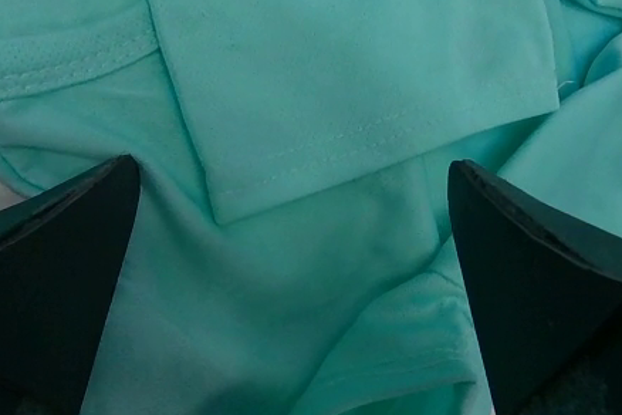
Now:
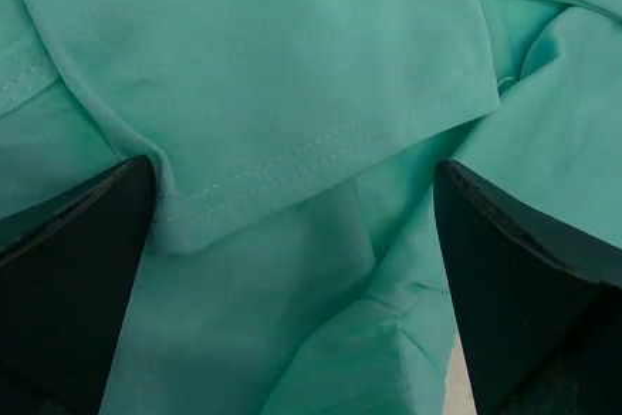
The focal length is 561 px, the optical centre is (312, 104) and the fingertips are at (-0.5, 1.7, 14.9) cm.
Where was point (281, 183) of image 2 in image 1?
[350, 155]
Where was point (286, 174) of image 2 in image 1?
[355, 146]
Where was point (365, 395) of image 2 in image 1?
[425, 355]
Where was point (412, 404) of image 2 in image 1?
[470, 367]
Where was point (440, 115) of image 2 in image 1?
[501, 109]
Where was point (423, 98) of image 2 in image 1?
[486, 92]
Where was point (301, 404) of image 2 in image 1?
[363, 356]
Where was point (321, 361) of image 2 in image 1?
[384, 323]
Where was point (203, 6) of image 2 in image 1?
out of view
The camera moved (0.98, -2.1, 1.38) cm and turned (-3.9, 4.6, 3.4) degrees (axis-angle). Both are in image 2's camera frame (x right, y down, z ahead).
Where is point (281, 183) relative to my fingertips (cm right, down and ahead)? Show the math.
In image 1: (350, 155)
Lens distortion: small
With the camera's turn undone = (350, 155) rotated by (3.9, -4.6, -3.4) degrees = (307, 116)
Shift in y = 116 − 183 = -67 px
Pixels from centre = 116 − 104 = 12 px
Depth = (focal length × move down − pixels from centre × move ahead) / shift = (561 × (-2.1) − 12 × 1.38) / (-67) = (-1178.1 − 16.56) / (-67) = -1194.66 / (-67) = 17.8 cm
Right of the camera = (x − centre x) × depth / focal length = (281 − 312) × 17.8 / 561 = -1.0 cm
Down from the camera = (y − centre y) × depth / focal length = (183 − 104) × 17.8 / 561 = 2.5 cm
Offset = (right, down, depth) − fingertips = (-1.0, 2.5, 17.8) − (-0.5, 1.7, 14.9) = (-0.5, 0.8, 2.9) cm
Would closing now pinch that exact spot? no
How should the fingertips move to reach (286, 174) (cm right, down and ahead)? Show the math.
In image 1: (355, 146)
Lens distortion: small
With the camera's turn undone = (355, 146) rotated by (3.9, -4.6, -3.4) degrees = (311, 106)
Shift in y = 106 − 174 = -68 px
Pixels from centre = 106 − 104 = 2 px
Depth = (focal length × move down − pixels from centre × move ahead) / shift = (561 × (-2.1) − 2 × 1.38) / (-68) = (-1178.1 − 2.76) / (-68) = -1180.86 / (-68) = 17.4 cm
Right of the camera = (x − centre x) × depth / focal length = (286 − 312) × 17.4 / 561 = -0.8 cm
Down from the camera = (y − centre y) × depth / focal length = (174 − 104) × 17.4 / 561 = 2.2 cm
Offset = (right, down, depth) − fingertips = (-0.8, 2.2, 17.4) − (-0.5, 1.7, 14.9) = (-0.3, 0.5, 2.5) cm
Would closing now pinch that exact spot? no
